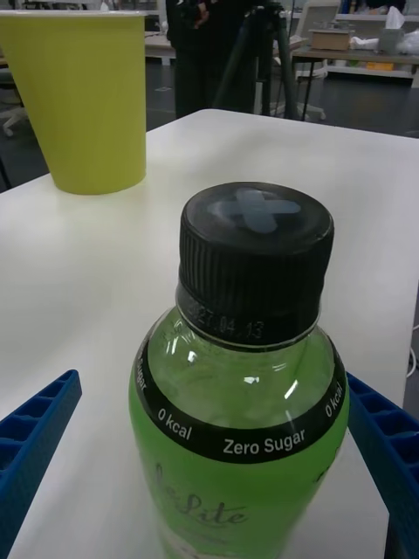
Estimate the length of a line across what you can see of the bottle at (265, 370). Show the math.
Actual size ≈ 5.6 cm
Opposite edges: (132, 370), (344, 370)
Size in the image = 344 - 132 = 212 px
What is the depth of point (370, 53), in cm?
215.4
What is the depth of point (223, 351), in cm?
7.3
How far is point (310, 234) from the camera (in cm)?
6.0
